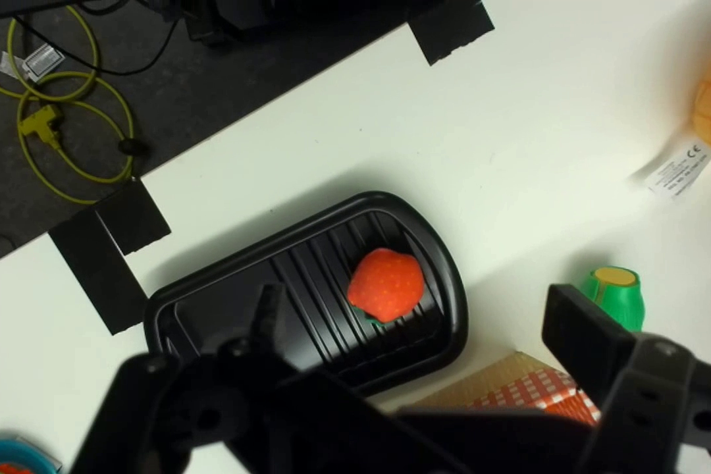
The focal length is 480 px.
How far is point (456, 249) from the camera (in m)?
0.381
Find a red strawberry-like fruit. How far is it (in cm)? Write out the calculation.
Location: (386, 288)
Opposite edges: (368, 315), (407, 254)
Span in the image = √((407 - 368)² + (315 - 254)²) = 72 px
Real span ≈ 5.2 cm
Depth = focal length · real span / span in the image = 480 · 5.2 / 72 = 34.7 cm
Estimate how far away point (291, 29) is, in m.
1.102
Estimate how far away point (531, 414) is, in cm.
9.5
